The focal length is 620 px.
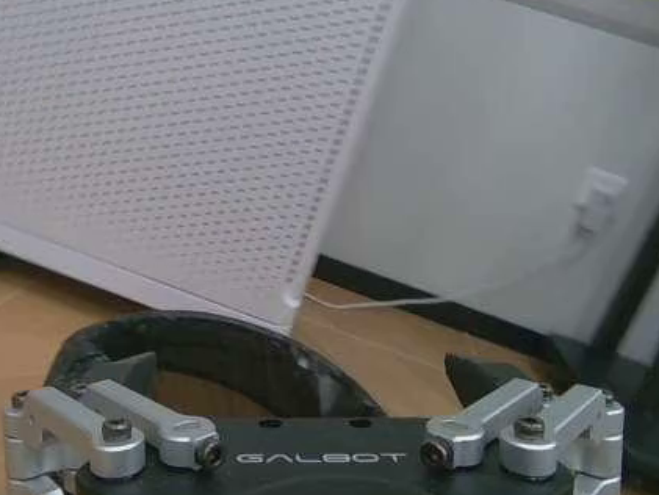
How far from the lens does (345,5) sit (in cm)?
77.2

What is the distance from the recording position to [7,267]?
963mm

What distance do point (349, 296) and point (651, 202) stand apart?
0.652 meters

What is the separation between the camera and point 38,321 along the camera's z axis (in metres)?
0.857

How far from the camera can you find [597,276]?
1373 millimetres

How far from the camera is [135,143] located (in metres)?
0.839

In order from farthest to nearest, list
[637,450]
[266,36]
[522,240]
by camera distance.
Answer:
[522,240] → [637,450] → [266,36]

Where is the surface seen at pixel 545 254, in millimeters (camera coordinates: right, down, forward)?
(460, 13, 1369)

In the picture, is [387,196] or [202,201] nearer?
[202,201]

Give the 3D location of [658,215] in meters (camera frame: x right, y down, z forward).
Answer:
(0.615, -0.062, 1.212)

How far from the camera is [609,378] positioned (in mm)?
1208

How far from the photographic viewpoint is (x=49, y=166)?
33.67 inches

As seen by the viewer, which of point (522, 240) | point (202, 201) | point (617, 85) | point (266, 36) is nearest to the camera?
point (266, 36)

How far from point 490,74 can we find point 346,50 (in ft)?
1.914

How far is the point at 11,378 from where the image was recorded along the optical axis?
73.0 centimetres

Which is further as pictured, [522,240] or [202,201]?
[522,240]

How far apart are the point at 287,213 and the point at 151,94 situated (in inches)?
9.82

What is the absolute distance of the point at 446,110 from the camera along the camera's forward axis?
4.270 ft

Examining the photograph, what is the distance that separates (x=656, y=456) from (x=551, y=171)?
584 mm

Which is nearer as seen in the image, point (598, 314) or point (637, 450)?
point (637, 450)

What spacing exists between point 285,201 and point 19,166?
0.397 metres

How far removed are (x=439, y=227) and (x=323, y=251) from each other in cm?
26.1

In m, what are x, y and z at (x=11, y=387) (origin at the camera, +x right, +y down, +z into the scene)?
(-0.380, 0.168, 0.708)
